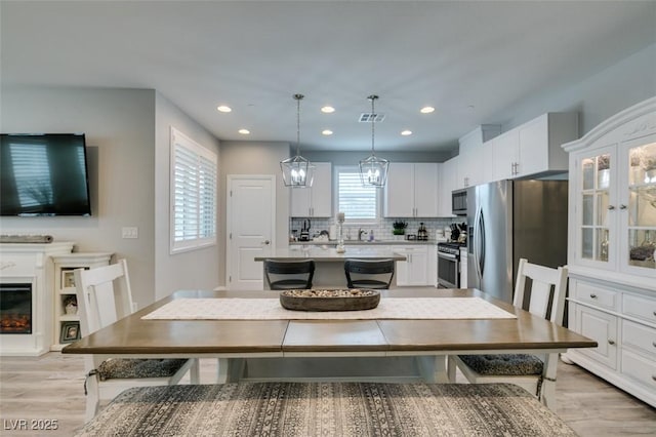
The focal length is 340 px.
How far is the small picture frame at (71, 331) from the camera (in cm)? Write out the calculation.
Edge pixels: (66, 321), (66, 343)
Real size ≈ 20.8 cm
Size in pixels = 343 - 321 = 22 px
Distance = focal length · real size / size in pixels = 340 · 20.8 / 22 = 321.5 cm
